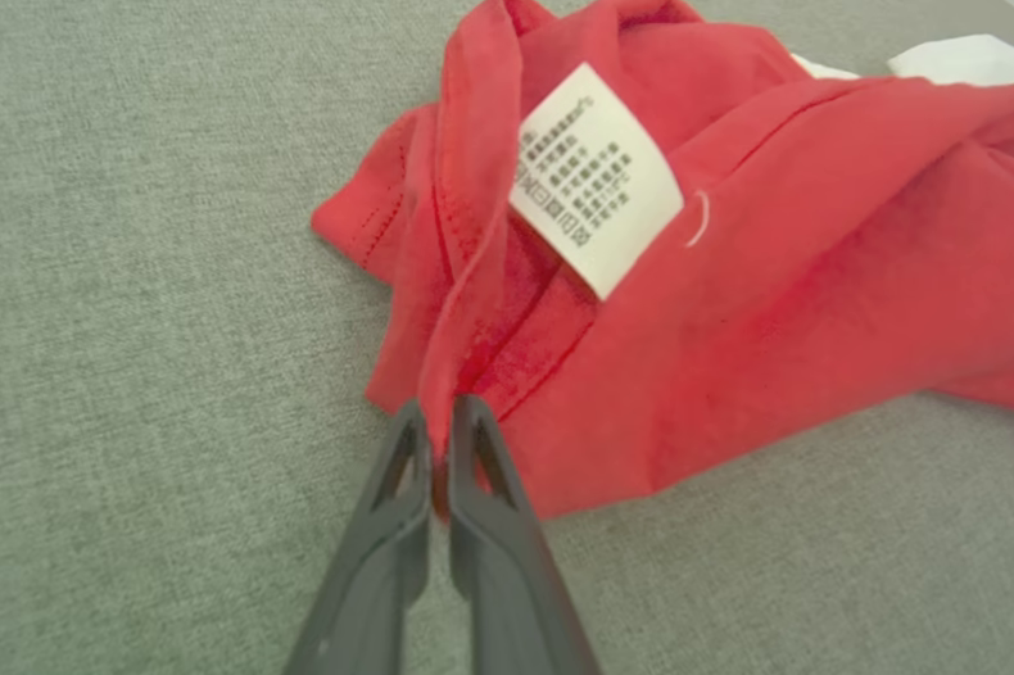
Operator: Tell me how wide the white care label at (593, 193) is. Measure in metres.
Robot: 0.035 metres
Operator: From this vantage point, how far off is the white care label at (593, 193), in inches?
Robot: 4.7 inches
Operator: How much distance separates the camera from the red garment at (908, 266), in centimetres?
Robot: 14.2 centimetres
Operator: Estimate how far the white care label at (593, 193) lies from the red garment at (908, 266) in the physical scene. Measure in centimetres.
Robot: 8.2 centimetres
